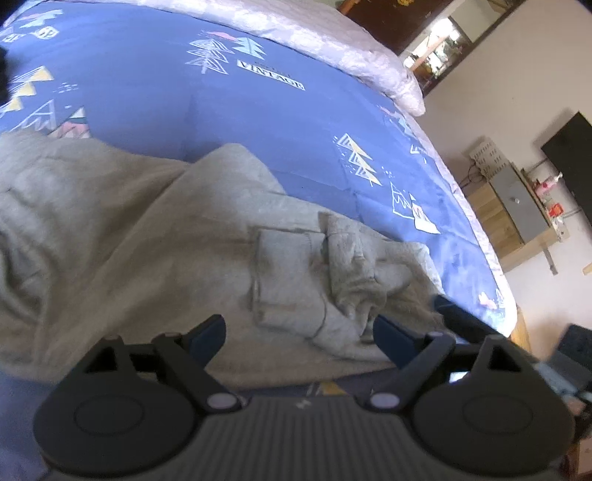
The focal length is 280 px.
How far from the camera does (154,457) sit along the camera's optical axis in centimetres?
3.6

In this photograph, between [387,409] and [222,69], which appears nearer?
[387,409]

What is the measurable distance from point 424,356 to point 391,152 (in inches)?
23.80

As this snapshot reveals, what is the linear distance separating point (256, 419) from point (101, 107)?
0.367m

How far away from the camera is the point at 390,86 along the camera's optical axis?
83.4 centimetres

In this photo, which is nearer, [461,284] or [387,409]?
[387,409]

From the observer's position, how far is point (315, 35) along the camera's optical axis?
638 mm

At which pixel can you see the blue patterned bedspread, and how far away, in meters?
(258, 122), 0.373 meters

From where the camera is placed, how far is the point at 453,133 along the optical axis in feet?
5.080

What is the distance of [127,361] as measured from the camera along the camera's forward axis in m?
0.070

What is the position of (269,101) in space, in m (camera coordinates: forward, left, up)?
(0.425, 0.059, 0.266)

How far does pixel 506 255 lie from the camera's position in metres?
1.005

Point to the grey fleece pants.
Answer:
(122, 236)

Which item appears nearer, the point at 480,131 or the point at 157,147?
the point at 157,147

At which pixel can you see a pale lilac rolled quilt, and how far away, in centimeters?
(333, 48), 67.8 centimeters

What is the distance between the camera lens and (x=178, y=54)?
36.4 cm

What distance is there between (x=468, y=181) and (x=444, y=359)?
5.477 ft

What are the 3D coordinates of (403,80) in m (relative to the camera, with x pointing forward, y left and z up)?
(0.823, -0.374, 0.648)

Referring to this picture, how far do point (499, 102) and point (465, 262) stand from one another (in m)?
1.536

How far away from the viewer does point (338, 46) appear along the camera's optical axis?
0.680 metres
